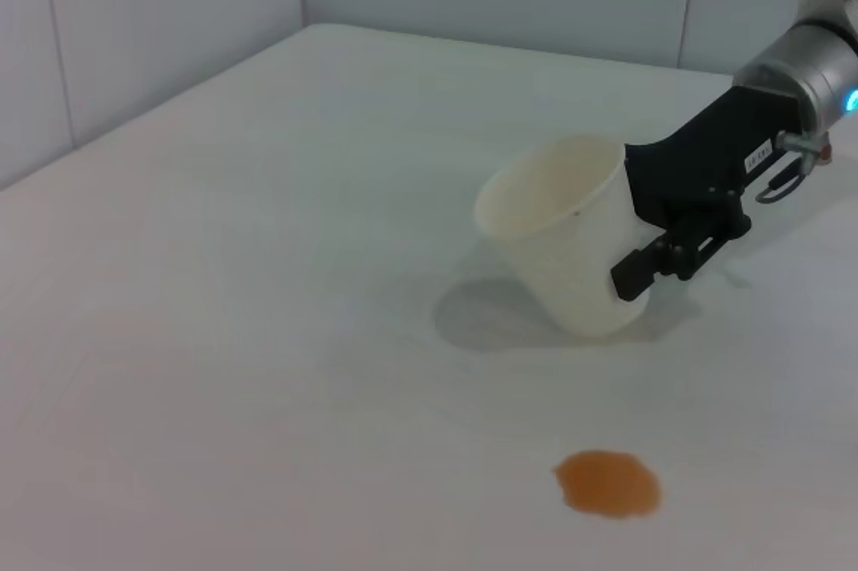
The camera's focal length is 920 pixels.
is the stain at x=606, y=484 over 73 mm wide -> No
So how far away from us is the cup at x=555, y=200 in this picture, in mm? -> 461 mm
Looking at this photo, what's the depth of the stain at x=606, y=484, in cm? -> 36.9 cm
